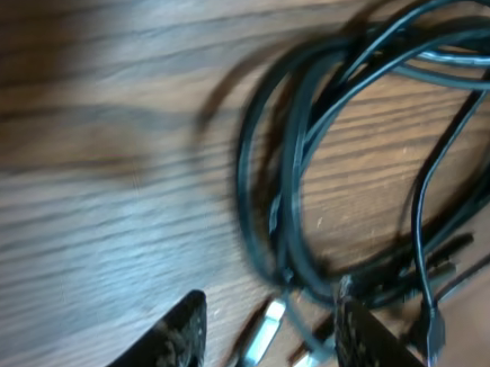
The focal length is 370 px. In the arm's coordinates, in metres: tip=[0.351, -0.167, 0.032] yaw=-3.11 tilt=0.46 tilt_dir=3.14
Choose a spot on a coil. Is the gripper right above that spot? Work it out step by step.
Coil: pixel (288, 181)
Where the gripper would land: (219, 226)
Offset right in the picture ≈ 0.025 m
Offset up in the picture ≈ 0.016 m
Picture right, in the arm's axes = (cos(yaw), sin(yaw)) = (cos(-3.11), sin(-3.11)) = (-1.000, -0.032)
Picture up, in the arm's axes = (-sin(yaw), cos(yaw)) = (0.032, -1.000)
Move = offset right × picture right + offset up × picture up = 0.025 × (-1.000, -0.032) + 0.016 × (0.032, -1.000) = (-0.024, -0.017) m
Target = tip + move = (0.351, -0.167) + (-0.024, -0.017) = (0.327, -0.184) m
Distance to move = √((-0.024)² + (-0.017)²) = 0.029 m
Lined up (within 0.02 m)? 0.029 ≥ 0.02, so no
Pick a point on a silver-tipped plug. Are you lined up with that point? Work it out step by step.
Silver-tipped plug: pixel (267, 323)
Where the gripper would land: (219, 226)
Offset right in the picture ≈ 0.019 m
Offset up in the picture ≈ -0.057 m
Picture right, in the arm's axes = (cos(yaw), sin(yaw)) = (cos(-3.11), sin(-3.11)) = (-1.000, -0.032)
Picture up, in the arm's axes = (-sin(yaw), cos(yaw)) = (0.032, -1.000)
Move = offset right × picture right + offset up × picture up = 0.019 × (-1.000, -0.032) + (-0.057) × (0.032, -1.000) = (-0.021, 0.056) m
Target = tip + move = (0.351, -0.167) + (-0.021, 0.056) = (0.330, -0.111) m
Distance to move = √((-0.021)² + 0.056²) = 0.060 m
Lined up (within 0.02 m)? 0.060 ≥ 0.02, so no
